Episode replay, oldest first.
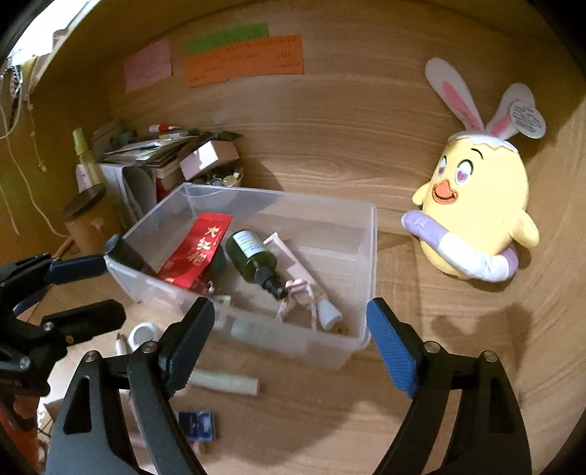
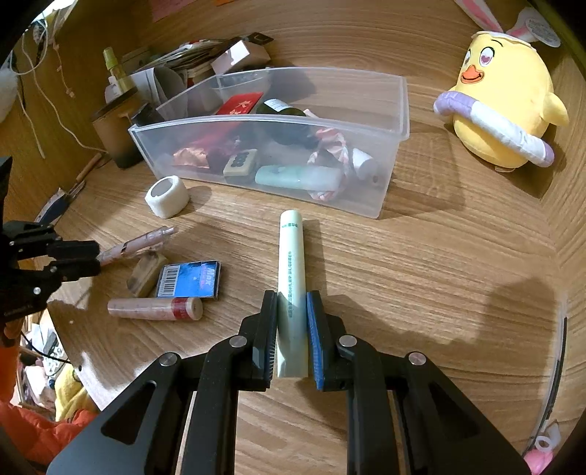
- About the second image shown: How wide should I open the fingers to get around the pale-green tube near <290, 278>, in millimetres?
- It measures about 15 millimetres.
